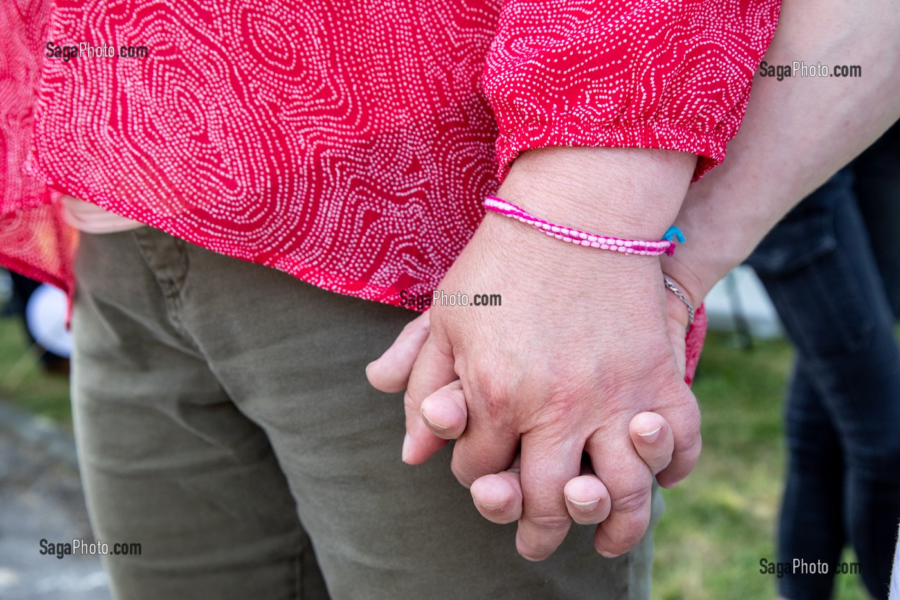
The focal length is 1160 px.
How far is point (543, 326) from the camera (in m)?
0.393
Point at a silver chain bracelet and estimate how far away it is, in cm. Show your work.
Position in the image: (682, 299)
Edge pixels: (664, 276), (693, 323)
Apparent size = √((693 − 664)² + (323 − 276)²) = 55 px
Real size ≈ 2.1 cm
Distance from the camera = focal length × real size ÷ apparent size = 1160 × 2.1 ÷ 55 = 44.3 cm
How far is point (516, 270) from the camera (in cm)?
39.8
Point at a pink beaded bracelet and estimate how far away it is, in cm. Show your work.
Position in the image: (587, 237)
Edge pixels: (484, 204), (673, 251)
Apparent size = √((673 − 484)² + (251 − 204)²) = 195 px
Real size ≈ 6.7 cm
Distance from the camera = focal length × real size ÷ apparent size = 1160 × 6.7 ÷ 195 = 39.9 cm
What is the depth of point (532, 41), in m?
0.398
